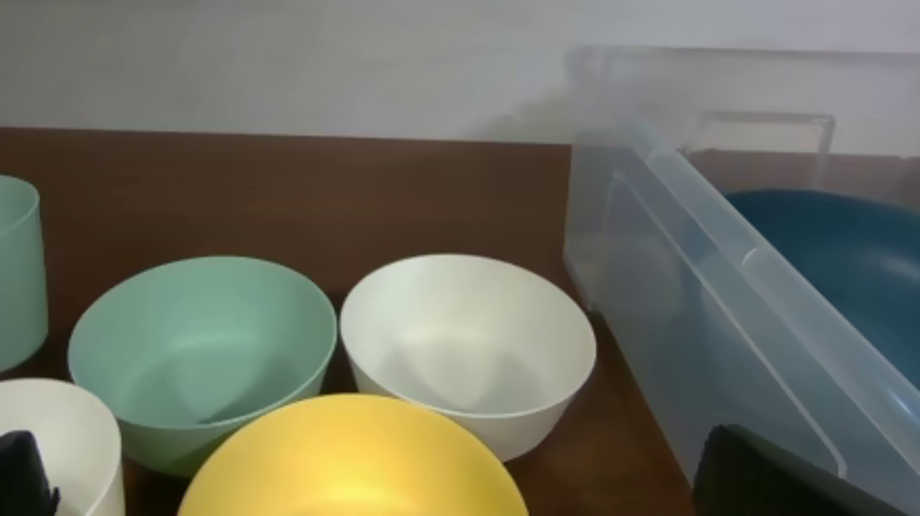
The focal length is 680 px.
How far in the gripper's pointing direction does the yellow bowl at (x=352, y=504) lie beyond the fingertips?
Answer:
13.2 centimeters more.
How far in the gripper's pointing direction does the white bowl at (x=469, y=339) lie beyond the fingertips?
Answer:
24.1 centimeters more.
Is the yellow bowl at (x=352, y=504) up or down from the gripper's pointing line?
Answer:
It's down.
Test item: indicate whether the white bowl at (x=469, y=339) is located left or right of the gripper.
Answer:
Right for the white bowl at (x=469, y=339).
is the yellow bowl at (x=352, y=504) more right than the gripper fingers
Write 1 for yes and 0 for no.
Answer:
0
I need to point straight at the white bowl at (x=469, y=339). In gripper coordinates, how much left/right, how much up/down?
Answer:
Shift 5.0 centimeters to the right and 15.1 centimeters down.
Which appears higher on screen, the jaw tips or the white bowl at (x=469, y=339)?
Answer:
The white bowl at (x=469, y=339) is higher in the frame.
